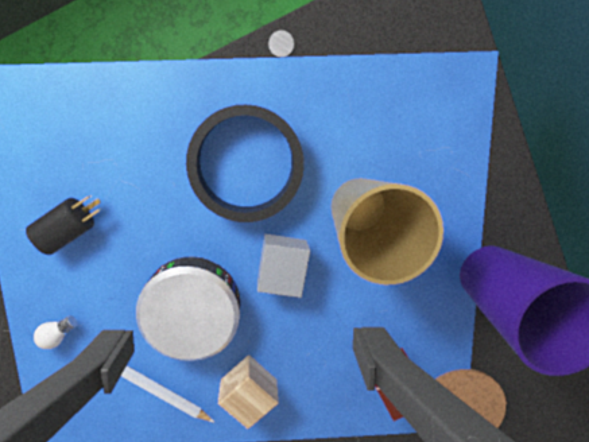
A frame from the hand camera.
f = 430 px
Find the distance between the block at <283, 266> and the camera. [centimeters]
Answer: The z-distance from the camera to the block at <283, 266> is 35.0 cm.
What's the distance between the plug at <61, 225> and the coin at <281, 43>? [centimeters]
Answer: From the plug at <61, 225> to the coin at <281, 43> it is 22.3 cm.
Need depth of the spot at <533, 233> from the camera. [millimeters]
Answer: In this image, the depth of the spot at <533, 233> is roughly 397 mm.
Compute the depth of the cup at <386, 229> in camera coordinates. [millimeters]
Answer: The cup at <386, 229> appears at a camera distance of 357 mm.
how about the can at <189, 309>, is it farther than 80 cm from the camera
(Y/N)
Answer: N
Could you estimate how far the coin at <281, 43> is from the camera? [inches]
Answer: The range from the camera to the coin at <281, 43> is 13.3 in.
